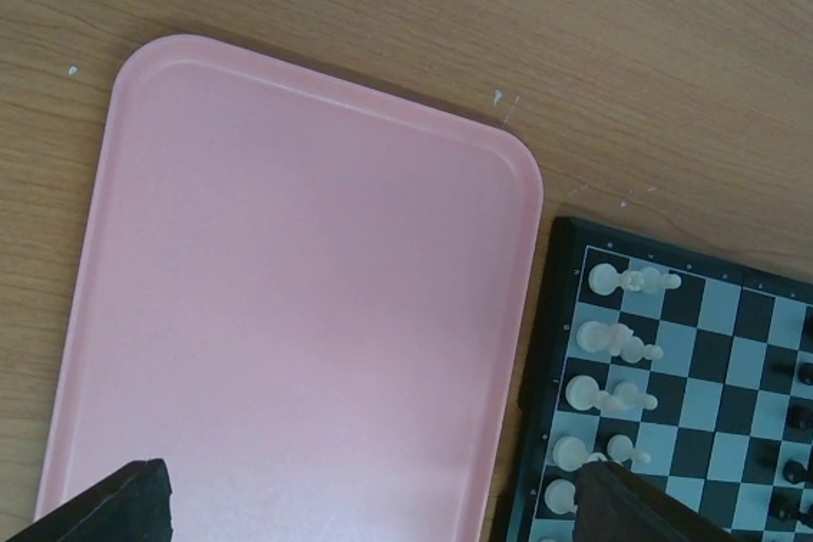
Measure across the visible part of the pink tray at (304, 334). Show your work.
Real span: about 22.4 cm
Edges: (69, 315), (506, 397)
Span in pixels = sqrt((506 - 69)^2 + (397 - 315)^2) = 445 px
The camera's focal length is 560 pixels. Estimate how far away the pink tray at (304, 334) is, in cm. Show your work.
Distance = focal length * real span / span in pixels = 560 * 22.4 / 445 = 28.2 cm
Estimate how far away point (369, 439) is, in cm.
29.6
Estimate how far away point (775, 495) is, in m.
0.384
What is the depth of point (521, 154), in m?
0.305
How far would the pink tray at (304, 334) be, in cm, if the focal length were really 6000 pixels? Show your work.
Distance = focal length * real span / span in pixels = 6000 * 22.4 / 445 = 302.0 cm
